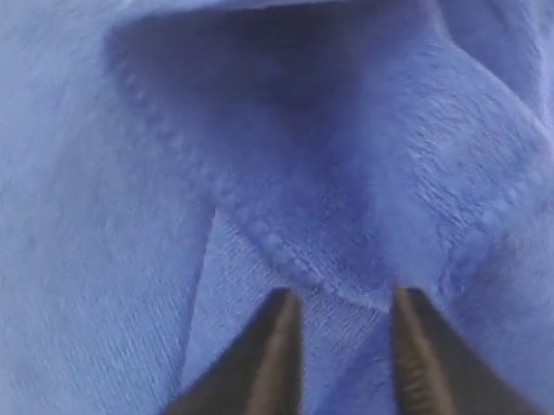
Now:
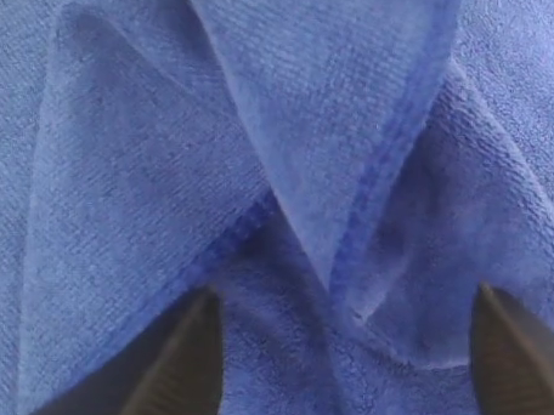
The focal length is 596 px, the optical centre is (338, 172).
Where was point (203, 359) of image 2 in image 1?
on the gripper
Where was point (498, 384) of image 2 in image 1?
on the gripper
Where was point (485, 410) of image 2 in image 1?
on the gripper
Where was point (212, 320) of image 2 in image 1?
on the gripper
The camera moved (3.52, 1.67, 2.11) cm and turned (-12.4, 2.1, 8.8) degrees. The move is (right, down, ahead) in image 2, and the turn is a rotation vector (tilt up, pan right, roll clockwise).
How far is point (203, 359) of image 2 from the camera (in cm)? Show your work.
In image 1: it moves with the camera, so can't triangulate
Estimated depth ≈ 11.1 cm
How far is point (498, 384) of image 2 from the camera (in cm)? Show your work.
In image 1: it moves with the camera, so can't triangulate
Estimated depth ≈ 10.8 cm
